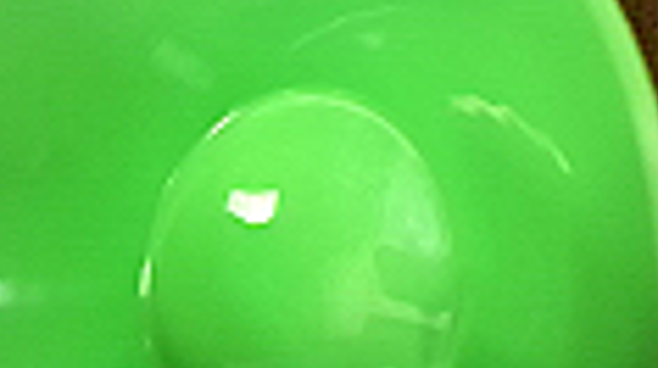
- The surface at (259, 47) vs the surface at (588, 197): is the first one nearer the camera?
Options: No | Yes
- No
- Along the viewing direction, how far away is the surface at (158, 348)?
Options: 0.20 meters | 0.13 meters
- 0.20 meters
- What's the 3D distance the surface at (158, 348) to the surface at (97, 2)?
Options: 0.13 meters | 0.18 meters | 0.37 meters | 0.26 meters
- 0.13 meters
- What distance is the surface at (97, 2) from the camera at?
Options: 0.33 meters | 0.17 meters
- 0.17 meters
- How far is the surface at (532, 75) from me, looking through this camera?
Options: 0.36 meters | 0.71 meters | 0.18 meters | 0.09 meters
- 0.09 meters
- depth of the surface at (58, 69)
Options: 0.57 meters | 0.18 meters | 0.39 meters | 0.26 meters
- 0.18 meters
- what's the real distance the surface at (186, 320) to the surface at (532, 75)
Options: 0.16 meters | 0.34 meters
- 0.16 meters
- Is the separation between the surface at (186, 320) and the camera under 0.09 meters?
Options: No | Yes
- No
